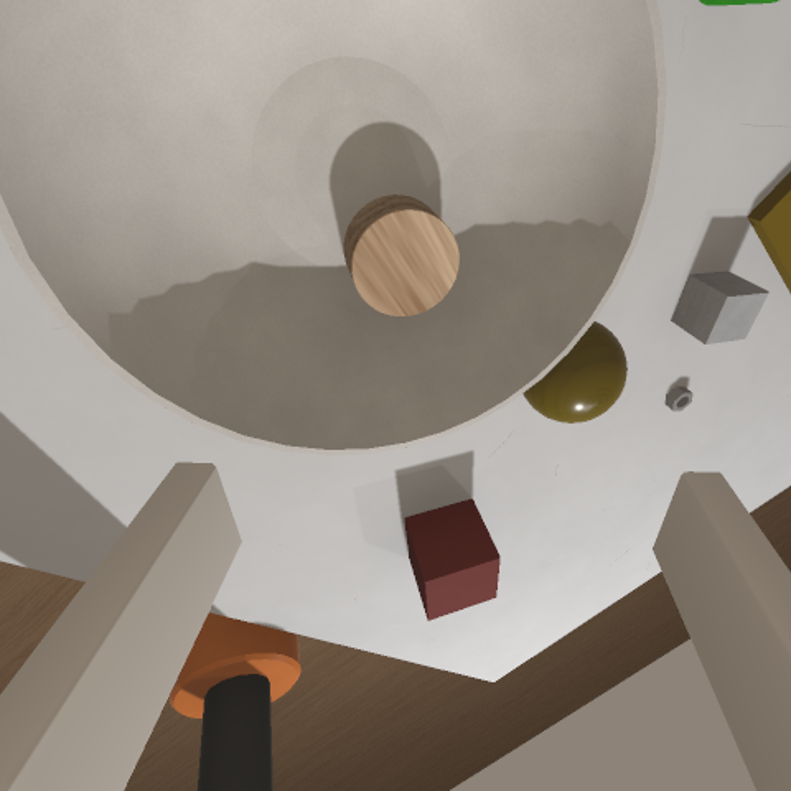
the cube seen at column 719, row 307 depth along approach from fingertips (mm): 175
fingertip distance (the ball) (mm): 143
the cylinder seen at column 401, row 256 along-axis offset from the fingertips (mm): 114
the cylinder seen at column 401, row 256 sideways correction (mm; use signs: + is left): 20
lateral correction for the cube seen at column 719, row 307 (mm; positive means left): -148
